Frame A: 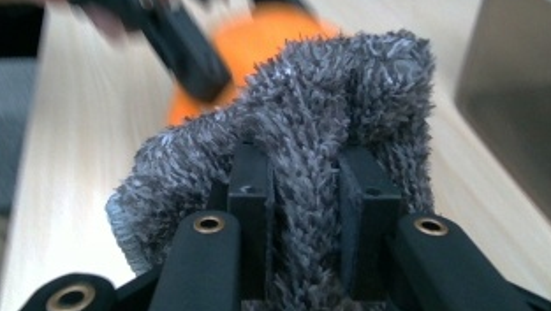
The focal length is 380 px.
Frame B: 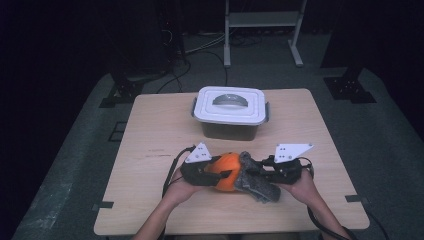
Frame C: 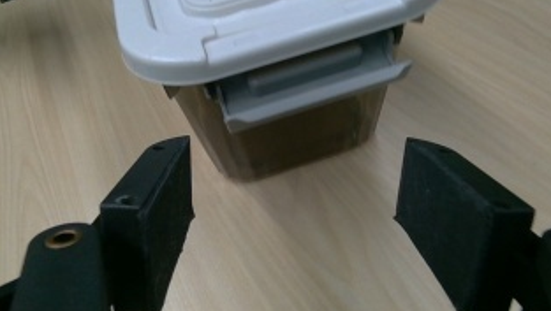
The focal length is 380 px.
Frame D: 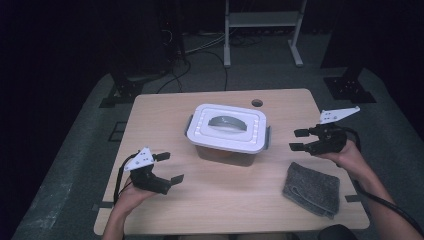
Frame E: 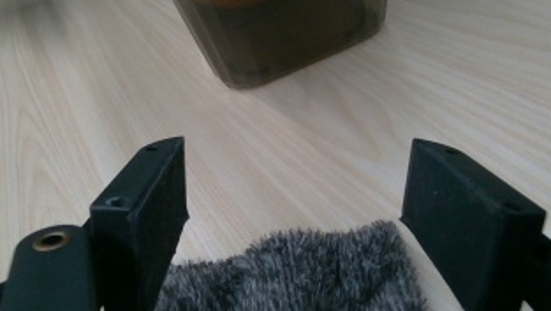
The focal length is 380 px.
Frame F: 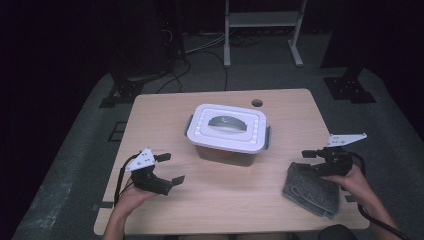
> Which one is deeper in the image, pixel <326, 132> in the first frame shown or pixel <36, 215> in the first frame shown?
pixel <36, 215> in the first frame shown
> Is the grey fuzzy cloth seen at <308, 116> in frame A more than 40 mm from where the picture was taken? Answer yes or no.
yes
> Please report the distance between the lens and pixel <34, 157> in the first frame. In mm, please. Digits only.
272
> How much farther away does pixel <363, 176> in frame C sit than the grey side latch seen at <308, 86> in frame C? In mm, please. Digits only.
86
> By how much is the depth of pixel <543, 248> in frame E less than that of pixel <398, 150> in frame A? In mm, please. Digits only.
23
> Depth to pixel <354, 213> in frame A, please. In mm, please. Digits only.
73
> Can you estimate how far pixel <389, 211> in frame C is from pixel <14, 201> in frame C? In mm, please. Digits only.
284
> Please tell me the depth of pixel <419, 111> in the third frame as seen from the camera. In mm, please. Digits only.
303
